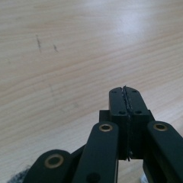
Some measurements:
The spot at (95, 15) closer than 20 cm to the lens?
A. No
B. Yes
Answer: A. No
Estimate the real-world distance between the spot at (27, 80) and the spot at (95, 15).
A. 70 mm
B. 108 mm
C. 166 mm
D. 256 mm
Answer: C. 166 mm
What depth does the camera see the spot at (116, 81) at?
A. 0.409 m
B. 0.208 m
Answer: B. 0.208 m
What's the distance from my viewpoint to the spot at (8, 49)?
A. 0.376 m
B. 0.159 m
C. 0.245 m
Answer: C. 0.245 m
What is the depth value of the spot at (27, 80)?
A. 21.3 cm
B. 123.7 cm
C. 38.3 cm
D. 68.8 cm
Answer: A. 21.3 cm
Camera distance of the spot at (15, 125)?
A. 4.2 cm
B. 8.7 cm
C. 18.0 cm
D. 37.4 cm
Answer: C. 18.0 cm
